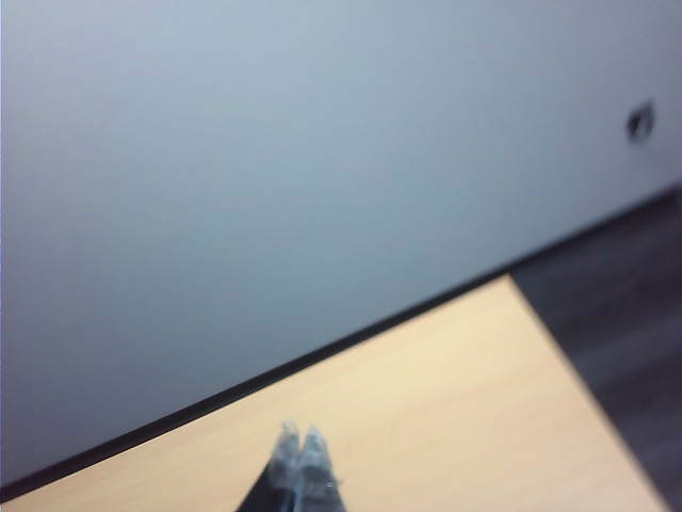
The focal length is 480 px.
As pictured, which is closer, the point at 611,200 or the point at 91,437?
the point at 611,200

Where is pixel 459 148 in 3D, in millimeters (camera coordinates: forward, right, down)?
(1507, 350, -328)

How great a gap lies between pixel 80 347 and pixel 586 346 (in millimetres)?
1676

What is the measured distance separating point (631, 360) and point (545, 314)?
0.34 m

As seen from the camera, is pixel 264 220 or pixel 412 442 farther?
pixel 264 220

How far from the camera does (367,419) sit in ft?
2.04

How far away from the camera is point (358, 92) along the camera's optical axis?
137.2cm

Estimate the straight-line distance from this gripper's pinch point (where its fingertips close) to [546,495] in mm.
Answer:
428

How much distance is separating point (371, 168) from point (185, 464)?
1009 mm

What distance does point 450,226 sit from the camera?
5.451 ft

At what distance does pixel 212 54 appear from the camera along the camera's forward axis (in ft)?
4.10

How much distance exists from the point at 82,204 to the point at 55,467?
130.1 centimetres

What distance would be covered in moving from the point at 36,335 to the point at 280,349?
0.82m

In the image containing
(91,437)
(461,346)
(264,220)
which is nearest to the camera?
(461,346)

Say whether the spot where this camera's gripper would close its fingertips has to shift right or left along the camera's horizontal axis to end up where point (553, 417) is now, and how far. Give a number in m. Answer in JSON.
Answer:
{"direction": "right", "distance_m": 0.218}

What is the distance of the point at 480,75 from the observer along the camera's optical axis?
140.5cm

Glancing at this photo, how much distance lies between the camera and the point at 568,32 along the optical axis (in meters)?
1.38

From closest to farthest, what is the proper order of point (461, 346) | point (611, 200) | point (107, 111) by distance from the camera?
point (461, 346) < point (107, 111) < point (611, 200)

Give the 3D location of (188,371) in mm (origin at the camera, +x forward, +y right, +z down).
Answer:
(1815, -594, 437)

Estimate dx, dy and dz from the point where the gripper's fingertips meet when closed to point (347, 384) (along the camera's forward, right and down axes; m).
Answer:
(0.600, 0.010, 0.149)

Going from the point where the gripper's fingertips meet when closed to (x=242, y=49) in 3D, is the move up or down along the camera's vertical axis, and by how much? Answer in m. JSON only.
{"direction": "up", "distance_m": 0.565}

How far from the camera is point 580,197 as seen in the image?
66.07 inches

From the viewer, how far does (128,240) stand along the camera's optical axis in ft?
4.90

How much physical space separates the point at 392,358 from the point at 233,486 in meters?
0.27

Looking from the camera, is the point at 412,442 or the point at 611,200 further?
the point at 611,200

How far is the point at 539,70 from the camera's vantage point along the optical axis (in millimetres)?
1424

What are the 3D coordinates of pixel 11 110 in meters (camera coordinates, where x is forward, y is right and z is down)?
(1.254, -0.869, -0.372)
